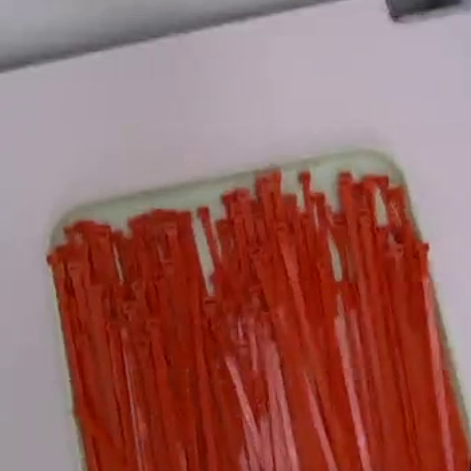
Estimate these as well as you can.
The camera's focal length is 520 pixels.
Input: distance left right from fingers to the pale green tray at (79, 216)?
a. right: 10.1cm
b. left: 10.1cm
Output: b
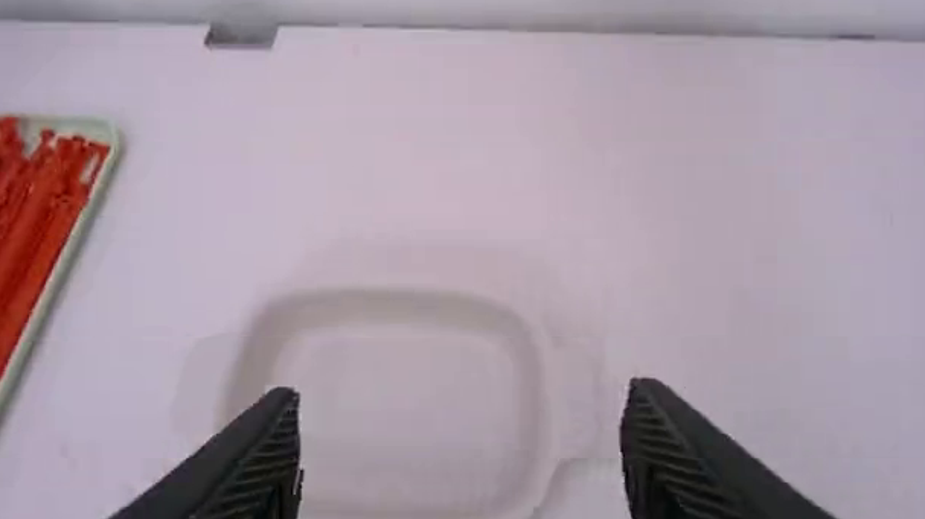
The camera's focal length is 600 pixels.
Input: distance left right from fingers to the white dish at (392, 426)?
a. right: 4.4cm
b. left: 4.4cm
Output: b
